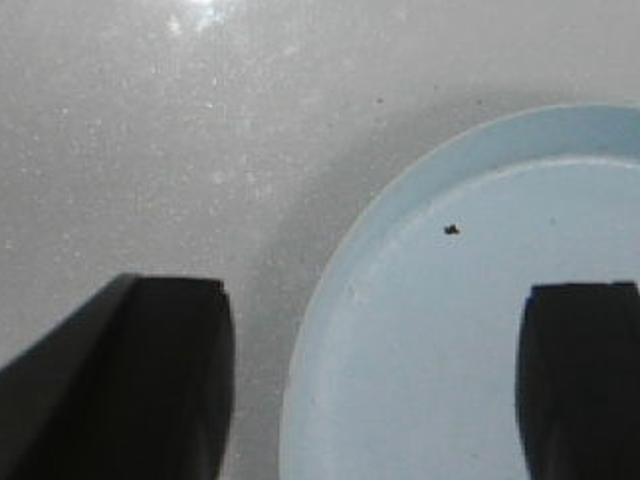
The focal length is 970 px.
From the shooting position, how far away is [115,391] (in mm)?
98

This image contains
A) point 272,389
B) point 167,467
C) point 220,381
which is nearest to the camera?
point 167,467

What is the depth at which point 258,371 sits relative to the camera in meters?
0.274

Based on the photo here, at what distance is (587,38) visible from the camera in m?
0.307

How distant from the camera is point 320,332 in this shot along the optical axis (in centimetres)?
27.7

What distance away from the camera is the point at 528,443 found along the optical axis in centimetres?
11.2

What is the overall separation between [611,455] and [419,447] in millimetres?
191

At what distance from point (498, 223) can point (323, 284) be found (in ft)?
0.185

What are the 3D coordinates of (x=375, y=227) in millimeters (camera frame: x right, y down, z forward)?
(16, -4, 284)

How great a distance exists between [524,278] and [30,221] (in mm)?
141

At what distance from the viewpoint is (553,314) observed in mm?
107

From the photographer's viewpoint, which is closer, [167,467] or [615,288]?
[167,467]

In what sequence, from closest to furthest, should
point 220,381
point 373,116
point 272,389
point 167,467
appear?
point 167,467 → point 220,381 → point 272,389 → point 373,116

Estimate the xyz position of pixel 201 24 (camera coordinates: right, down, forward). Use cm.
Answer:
(-3.7, -6.6, 29.6)

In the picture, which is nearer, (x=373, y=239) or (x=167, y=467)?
(x=167, y=467)

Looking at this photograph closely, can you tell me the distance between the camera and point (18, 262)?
0.901 feet

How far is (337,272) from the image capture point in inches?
11.01

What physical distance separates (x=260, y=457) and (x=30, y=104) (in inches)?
4.69

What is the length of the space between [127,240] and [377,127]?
0.262 feet

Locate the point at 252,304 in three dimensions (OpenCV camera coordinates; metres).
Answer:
(-0.019, 0.018, 0.278)

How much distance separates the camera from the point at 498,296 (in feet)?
0.935

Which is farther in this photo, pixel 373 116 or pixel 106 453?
pixel 373 116

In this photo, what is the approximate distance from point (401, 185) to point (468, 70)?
0.155ft
